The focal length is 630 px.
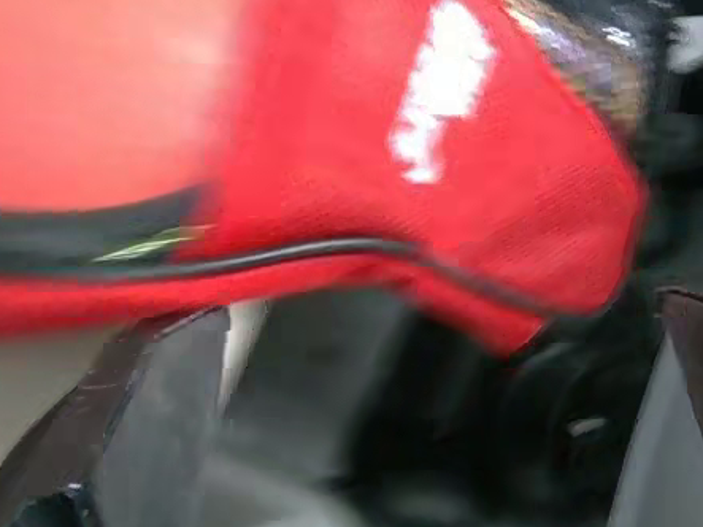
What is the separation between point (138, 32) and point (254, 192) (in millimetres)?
28

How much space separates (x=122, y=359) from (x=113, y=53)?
0.141 ft

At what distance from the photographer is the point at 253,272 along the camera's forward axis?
0.10 meters

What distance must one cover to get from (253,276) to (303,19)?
0.04 m

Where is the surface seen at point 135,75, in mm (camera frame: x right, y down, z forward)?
(-31, -27, 91)

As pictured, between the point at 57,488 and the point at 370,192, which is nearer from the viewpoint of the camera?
the point at 57,488

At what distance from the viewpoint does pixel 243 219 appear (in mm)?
99

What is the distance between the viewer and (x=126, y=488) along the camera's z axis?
0.07 meters

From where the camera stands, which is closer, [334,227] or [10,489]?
[10,489]

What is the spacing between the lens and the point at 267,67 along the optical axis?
0.10 m

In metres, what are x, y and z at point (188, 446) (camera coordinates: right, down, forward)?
(-0.023, 0.026, 0.089)

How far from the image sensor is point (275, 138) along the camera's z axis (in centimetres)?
10.0

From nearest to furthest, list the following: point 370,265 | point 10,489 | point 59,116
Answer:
1. point 10,489
2. point 59,116
3. point 370,265

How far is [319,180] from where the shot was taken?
0.351ft

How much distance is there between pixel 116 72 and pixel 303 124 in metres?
0.03

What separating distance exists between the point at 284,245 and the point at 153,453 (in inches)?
1.56

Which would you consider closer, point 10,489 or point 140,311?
point 10,489

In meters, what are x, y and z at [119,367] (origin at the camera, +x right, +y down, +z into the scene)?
(-0.028, 0.013, 0.079)

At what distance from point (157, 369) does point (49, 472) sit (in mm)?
20

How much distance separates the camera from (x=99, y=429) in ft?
0.23

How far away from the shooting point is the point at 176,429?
0.09 meters

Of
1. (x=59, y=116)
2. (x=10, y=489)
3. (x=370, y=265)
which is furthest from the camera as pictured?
(x=370, y=265)

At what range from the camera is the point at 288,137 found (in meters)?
0.10
